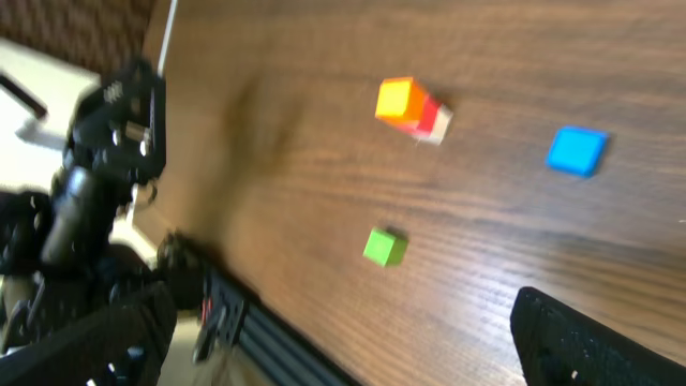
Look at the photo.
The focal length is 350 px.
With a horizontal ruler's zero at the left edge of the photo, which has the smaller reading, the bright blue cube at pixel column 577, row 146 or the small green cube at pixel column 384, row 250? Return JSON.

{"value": "the small green cube"}

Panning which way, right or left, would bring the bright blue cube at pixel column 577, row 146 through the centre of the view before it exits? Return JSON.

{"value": "right"}

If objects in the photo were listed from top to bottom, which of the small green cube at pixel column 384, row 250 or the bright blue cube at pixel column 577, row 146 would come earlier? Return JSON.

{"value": "the bright blue cube"}

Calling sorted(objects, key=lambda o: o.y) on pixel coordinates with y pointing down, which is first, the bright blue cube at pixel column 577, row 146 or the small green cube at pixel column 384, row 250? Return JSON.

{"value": "the bright blue cube"}

